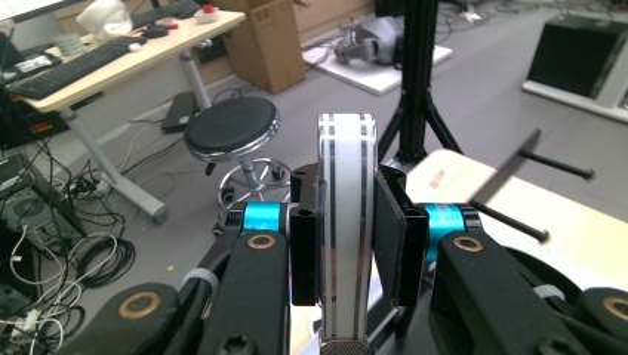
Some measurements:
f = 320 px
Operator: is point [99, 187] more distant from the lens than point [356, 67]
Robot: No
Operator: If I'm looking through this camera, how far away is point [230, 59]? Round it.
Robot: ~2.3 m
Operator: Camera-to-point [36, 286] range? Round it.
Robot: ~1.2 m
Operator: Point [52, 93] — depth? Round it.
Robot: ~1.0 m
